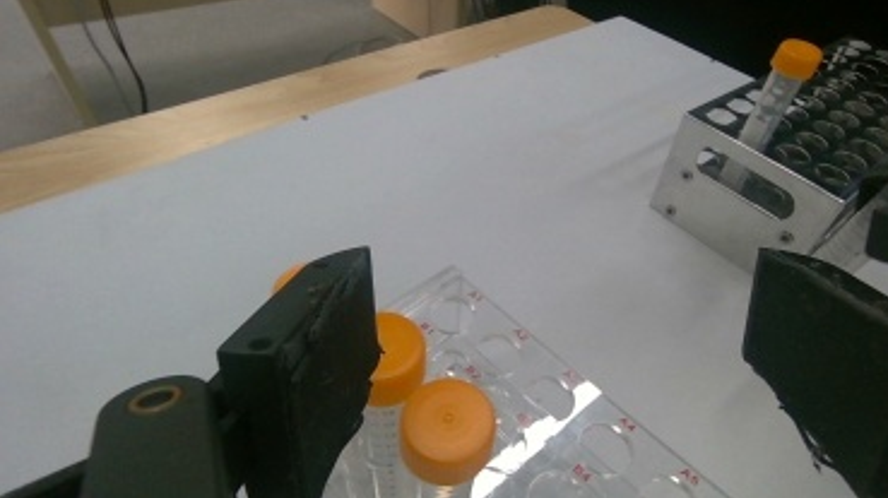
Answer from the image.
Prompt: Could you tell me whether the orange cap located at (448, 424) would fit into a gap 2 inches wide? Yes or no?
Response: yes

